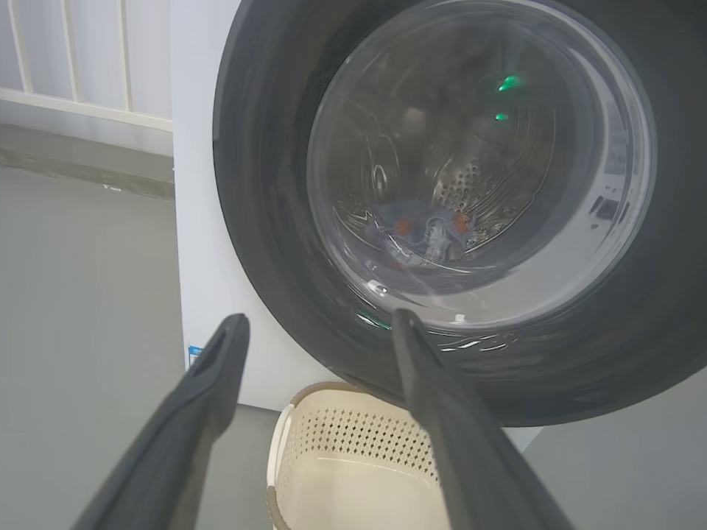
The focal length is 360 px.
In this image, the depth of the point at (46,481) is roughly 0.412 metres.
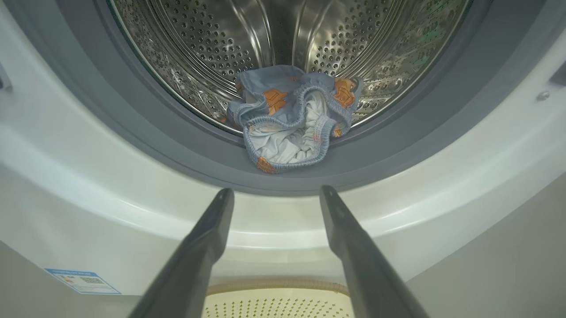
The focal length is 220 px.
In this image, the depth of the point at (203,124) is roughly 0.197 metres.
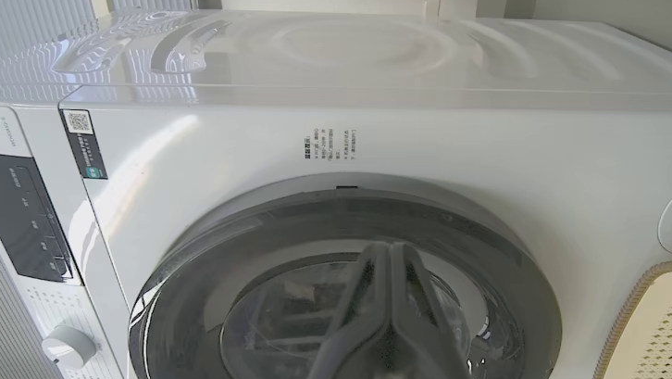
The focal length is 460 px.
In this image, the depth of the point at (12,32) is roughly 1.069 metres.
